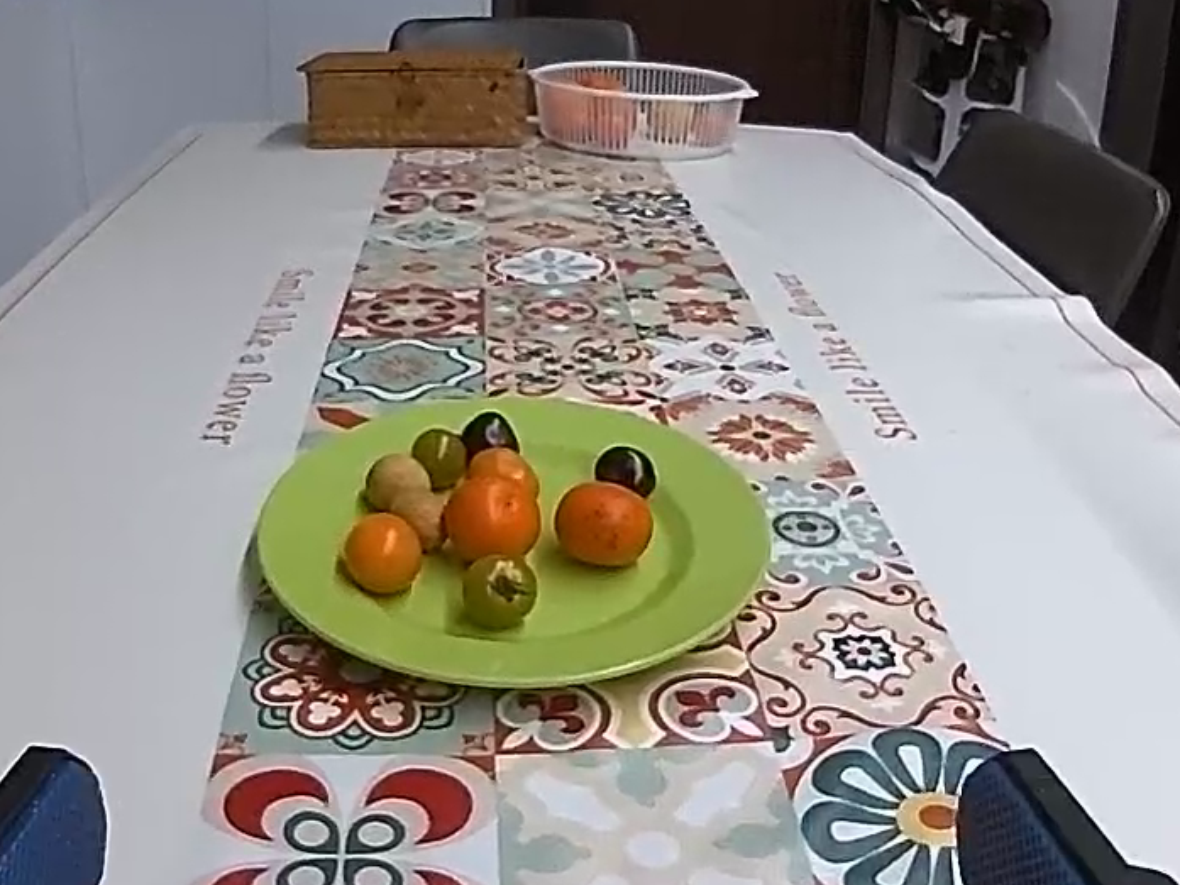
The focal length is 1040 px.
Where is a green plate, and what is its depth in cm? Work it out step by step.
Location: (593, 621)
Endpoints: (258, 544), (769, 544)
Size in pixels = 769 - 258 = 511 px
Actual size: about 21.1 cm
Depth = focal length * actual size / size in pixels = 1040 * 21.1 / 511 = 42.9 cm
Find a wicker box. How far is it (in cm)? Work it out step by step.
Location: (376, 102)
Endpoints: (308, 98), (529, 98)
Size in pixels = 529 - 308 = 221 px
Actual size: about 24.9 cm
Depth = focal length * actual size / size in pixels = 1040 * 24.9 / 221 = 117.2 cm
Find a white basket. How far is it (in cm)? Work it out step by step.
Location: (622, 109)
Endpoints: (538, 105), (739, 113)
Size in pixels = sqrt((739 - 538)^2 + (113 - 105)^2) = 201 px
Actual size: about 22.5 cm
Depth = focal length * actual size / size in pixels = 1040 * 22.5 / 201 = 116.4 cm
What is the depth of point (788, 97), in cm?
246.4
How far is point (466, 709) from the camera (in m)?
0.365
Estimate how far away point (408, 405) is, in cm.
57.3
